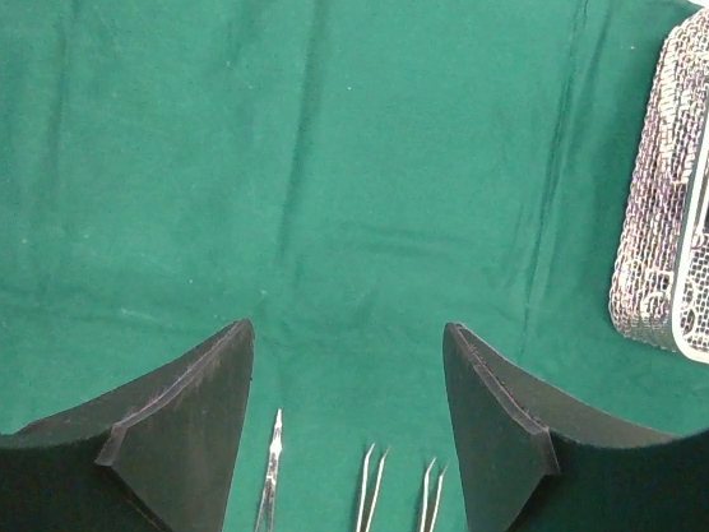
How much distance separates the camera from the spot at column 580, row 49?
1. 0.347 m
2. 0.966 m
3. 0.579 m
1.
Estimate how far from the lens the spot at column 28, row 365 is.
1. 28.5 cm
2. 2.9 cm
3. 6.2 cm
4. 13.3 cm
1.
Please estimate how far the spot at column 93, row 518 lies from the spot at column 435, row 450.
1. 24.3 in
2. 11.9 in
2.
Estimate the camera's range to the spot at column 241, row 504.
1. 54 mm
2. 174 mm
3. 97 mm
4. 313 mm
4.
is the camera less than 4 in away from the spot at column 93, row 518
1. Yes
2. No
1.
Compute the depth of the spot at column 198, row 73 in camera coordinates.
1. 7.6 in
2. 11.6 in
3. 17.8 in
2.
